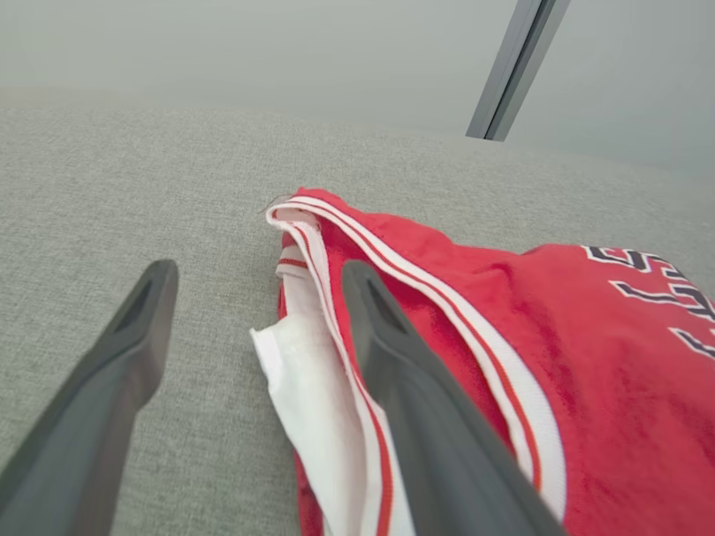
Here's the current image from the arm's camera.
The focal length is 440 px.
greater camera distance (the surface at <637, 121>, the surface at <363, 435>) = the surface at <637, 121>
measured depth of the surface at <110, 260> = 20.1 centimeters
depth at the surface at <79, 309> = 17.6 centimeters
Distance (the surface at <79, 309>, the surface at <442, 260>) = 16.6 centimeters
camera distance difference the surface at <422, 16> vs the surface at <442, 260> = 40.4 centimeters
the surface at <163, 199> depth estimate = 24.8 centimeters
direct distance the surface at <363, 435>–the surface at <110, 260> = 15.0 centimeters
